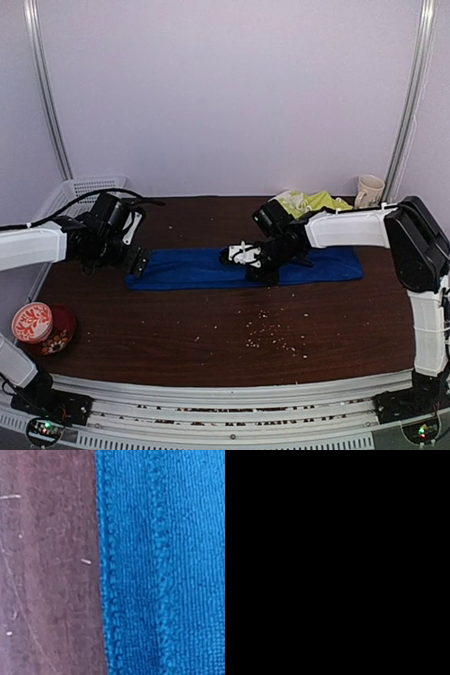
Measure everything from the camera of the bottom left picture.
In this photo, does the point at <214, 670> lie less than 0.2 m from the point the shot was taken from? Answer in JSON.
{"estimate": true}
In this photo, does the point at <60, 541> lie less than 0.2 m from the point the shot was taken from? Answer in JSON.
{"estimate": true}
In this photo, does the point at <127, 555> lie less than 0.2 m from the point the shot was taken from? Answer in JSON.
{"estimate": true}
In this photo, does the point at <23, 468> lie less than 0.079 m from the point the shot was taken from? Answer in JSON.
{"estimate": false}
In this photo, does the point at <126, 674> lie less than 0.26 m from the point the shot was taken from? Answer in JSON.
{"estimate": true}
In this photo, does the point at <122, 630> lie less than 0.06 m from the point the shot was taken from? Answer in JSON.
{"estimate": false}
